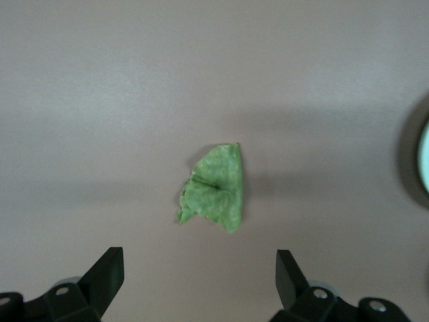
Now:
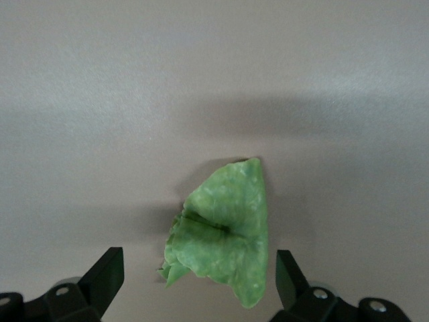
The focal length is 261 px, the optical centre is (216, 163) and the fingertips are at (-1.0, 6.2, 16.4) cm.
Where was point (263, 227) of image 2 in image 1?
[239, 184]
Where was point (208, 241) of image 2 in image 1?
[207, 193]
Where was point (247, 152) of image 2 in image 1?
[231, 140]
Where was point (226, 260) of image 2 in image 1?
[217, 206]
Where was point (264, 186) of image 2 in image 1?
[240, 160]
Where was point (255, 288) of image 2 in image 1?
[234, 220]
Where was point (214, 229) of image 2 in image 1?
[210, 186]
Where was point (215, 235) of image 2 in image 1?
[210, 190]
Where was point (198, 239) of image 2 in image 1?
[201, 193]
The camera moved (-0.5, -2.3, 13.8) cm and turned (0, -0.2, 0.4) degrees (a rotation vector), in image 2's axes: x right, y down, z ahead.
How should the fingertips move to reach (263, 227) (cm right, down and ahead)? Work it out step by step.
In image 1: (239, 184)
Lens distortion: small
Without the rotation = (239, 184) rotated by (0, 0.2, -0.4) degrees = (240, 184)
Parallax in y = 184 - 227 = -43 px
Pixels from centre = 184 - 163 = 21 px
Depth = (focal length · move down - pixels from centre · move ahead) / parallax = (261 · (-2.3) - 21 · 13.8) / (-43) = (-600.3 - 289.8) / (-43) = -890.1 / (-43) = 20.7 cm
Right of the camera = (x - centre x) · depth / focal length = (263 - 216) · 20.7 / 261 = 3.7 cm
Down from the camera = (y - centre y) · depth / focal length = (227 - 163) · 20.7 / 261 = 5.1 cm
From the fingertips = (right, down, depth) - fingertips = (3.7, 5.1, 20.7) - (-1.0, 6.2, 16.4) = (4.7, -1.1, 4.3) cm
Between the fingers? no
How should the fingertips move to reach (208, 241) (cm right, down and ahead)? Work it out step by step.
In image 1: (207, 193)
Lens distortion: small
Without the rotation = (207, 193) rotated by (0, 0.2, -0.4) degrees = (208, 193)
Parallax in y = 193 - 241 = -48 px
Pixels from centre = 193 - 163 = 30 px
Depth = (focal length · move down - pixels from centre · move ahead) / parallax = (261 · (-2.3) - 30 · 13.8) / (-48) = (-600.3 - 414) / (-48) = -1014.3 / (-48) = 21.1 cm
Right of the camera = (x - centre x) · depth / focal length = (208 - 216) · 21.1 / 261 = -0.6 cm
Down from the camera = (y - centre y) · depth / focal length = (241 - 163) · 21.1 / 261 = 6.3 cm
From the fingertips = (right, down, depth) - fingertips = (-0.6, 6.3, 21.1) - (-1.0, 6.2, 16.4) = (0.4, 0.1, 4.7) cm
Between the fingers? no
